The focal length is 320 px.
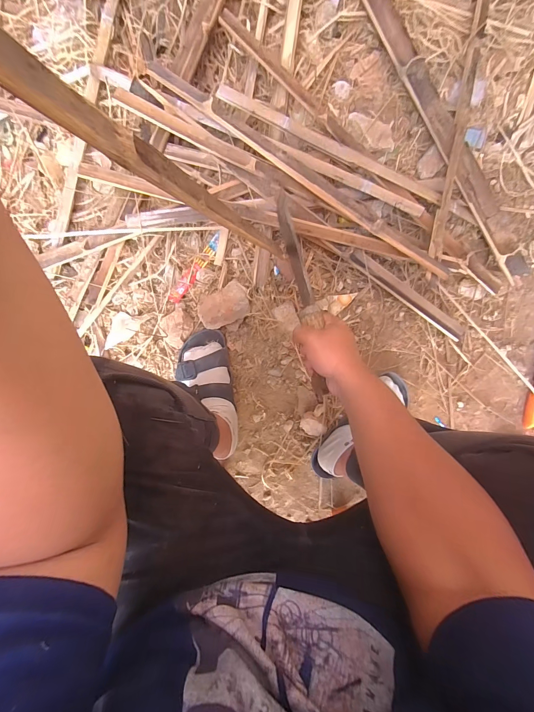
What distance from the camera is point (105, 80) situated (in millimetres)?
610

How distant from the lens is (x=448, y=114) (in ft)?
2.147

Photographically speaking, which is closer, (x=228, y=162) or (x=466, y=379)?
(x=228, y=162)

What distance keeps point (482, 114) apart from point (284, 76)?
44.9 cm

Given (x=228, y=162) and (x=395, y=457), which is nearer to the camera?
(x=395, y=457)

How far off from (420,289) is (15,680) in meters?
0.776

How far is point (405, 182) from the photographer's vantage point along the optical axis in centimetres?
65.6

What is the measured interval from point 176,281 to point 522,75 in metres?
0.891

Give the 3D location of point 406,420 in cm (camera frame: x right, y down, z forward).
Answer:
(14.4, 6.7, 32.6)

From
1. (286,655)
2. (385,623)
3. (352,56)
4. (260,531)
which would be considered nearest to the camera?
(286,655)

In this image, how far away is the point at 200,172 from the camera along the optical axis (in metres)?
0.651

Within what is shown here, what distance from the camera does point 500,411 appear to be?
0.731m

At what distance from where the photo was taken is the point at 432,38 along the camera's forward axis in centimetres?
65.1

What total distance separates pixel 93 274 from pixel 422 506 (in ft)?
2.245

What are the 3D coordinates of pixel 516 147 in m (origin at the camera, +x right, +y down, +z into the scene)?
(0.583, -0.488, 0.739)

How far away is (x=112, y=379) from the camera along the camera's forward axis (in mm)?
286

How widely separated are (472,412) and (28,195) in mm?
1079

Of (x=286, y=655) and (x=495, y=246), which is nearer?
(x=286, y=655)

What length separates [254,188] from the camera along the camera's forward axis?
2.053 feet

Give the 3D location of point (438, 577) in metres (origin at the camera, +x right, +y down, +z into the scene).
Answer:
(0.142, 0.184, 0.262)

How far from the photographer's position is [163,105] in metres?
0.589

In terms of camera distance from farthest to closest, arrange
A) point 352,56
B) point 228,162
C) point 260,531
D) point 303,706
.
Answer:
point 352,56 → point 228,162 → point 260,531 → point 303,706

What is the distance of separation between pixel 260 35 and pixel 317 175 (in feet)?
1.112
